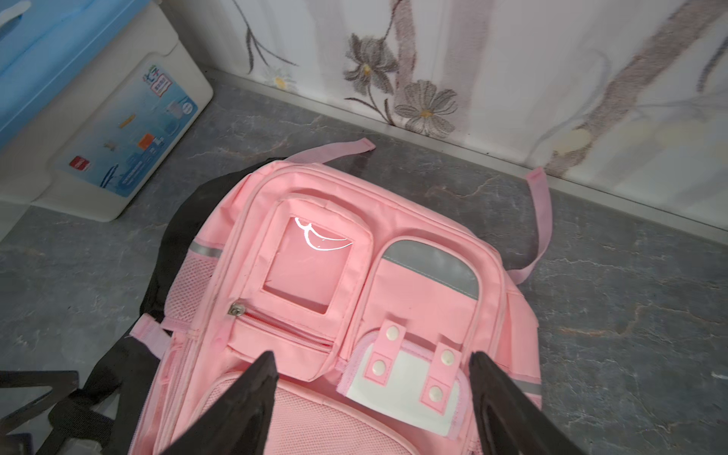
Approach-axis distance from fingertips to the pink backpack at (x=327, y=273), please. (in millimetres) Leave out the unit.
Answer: 150
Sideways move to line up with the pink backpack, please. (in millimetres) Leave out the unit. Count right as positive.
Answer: -44
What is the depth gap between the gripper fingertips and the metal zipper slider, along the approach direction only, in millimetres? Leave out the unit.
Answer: 120
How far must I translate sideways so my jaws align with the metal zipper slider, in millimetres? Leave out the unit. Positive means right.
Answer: -129
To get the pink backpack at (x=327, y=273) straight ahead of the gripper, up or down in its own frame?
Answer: down
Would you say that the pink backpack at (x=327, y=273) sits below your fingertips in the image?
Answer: no
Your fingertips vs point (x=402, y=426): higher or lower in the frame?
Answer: higher
